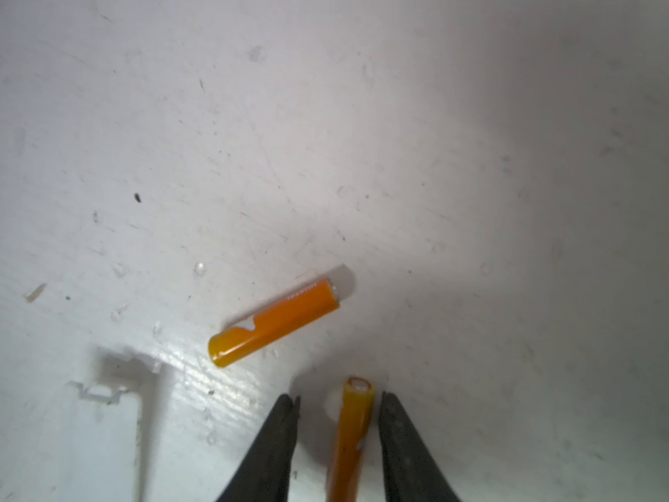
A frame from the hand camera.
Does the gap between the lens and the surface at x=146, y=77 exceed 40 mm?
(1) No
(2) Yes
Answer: 2
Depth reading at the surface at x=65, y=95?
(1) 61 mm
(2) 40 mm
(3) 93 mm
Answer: 3
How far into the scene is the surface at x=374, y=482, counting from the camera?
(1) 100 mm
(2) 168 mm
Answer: 1
